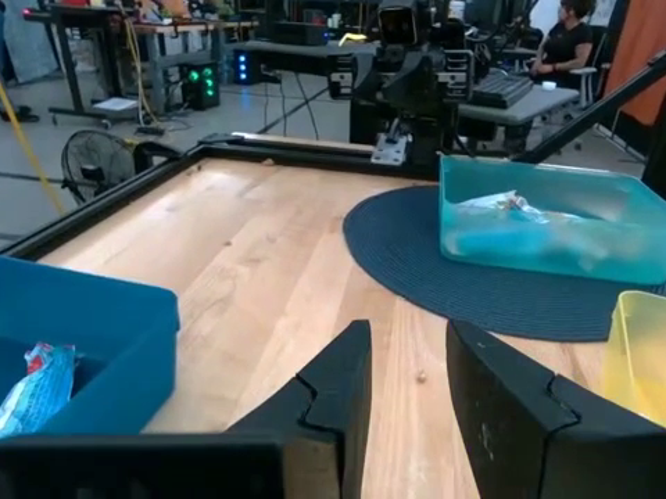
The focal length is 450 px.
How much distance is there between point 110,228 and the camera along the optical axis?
0.509 m

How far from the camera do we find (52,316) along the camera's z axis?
0.323 metres

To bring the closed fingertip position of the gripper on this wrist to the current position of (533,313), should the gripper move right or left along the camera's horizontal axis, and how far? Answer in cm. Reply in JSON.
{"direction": "right", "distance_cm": 16.0}

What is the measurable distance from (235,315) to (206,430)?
0.383ft

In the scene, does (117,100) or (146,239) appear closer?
(146,239)

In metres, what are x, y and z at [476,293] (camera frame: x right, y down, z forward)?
(0.135, 0.041, 0.413)

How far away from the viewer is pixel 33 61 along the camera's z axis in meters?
3.924

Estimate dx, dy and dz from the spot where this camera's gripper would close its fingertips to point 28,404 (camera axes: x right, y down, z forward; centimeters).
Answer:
(-18.1, 6.3, 14.2)

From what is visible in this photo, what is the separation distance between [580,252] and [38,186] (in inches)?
111.93

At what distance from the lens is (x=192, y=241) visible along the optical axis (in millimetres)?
487

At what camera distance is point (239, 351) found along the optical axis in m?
0.337

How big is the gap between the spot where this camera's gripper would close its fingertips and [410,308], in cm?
28.9

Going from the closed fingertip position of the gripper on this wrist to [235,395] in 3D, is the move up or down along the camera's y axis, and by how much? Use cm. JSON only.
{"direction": "down", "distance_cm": 7.6}

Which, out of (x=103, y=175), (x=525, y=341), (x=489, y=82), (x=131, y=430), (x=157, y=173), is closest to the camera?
(x=131, y=430)

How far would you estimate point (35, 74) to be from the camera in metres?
3.968

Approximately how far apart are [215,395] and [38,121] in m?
4.039

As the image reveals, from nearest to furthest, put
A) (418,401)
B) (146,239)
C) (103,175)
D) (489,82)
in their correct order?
(418,401) → (146,239) → (489,82) → (103,175)

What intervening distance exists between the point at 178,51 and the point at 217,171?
353.1cm

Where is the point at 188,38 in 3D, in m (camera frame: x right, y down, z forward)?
(-1.172, -1.720, 3.740)

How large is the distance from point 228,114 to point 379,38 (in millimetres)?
3416

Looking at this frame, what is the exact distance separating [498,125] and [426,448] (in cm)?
78.1

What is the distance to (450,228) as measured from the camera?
1.487ft

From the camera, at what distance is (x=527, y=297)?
0.410 meters

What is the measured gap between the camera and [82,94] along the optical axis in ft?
12.159

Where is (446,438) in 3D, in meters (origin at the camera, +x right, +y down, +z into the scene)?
(0.070, 0.116, 0.270)

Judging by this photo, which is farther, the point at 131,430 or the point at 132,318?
the point at 132,318
